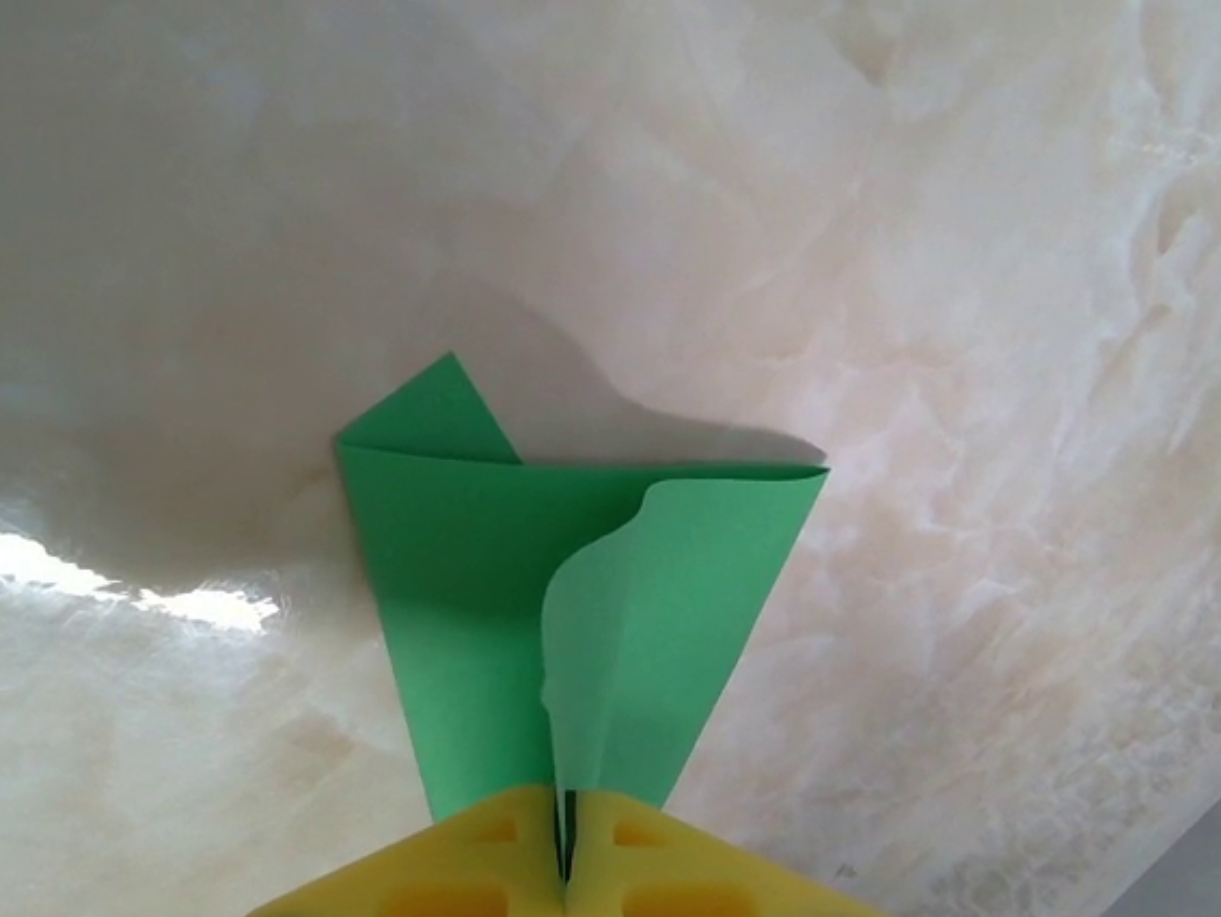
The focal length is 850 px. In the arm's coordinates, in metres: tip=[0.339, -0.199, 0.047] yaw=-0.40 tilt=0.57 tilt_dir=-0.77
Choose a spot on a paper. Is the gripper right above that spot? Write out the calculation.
Paper: at (456, 583)
Where the gripper would land: (450, 662)
Gap right in the picture ≈ 0.001 m
Gap up in the picture ≈ 0.012 m
Picture right, in the arm's axes = (cos(yaw), sin(yaw)) = (cos(-0.40), sin(-0.40)) = (0.921, -0.389)
Picture up, in the arm's axes = (-sin(yaw), cos(yaw)) = (0.389, 0.921)
Move = gap right × picture right + gap up × picture up = 0.001 × (0.921, -0.389) + 0.012 × (0.389, 0.921) = (0.006, 0.011) m
New position = tip + move = (0.339, -0.199) + (0.006, 0.011) = (0.345, -0.188) m
Length of the move = √(0.006² + 0.011²) = 0.013 m
Lined up (within 0.02 m)? 0.013 < 0.02, so yes
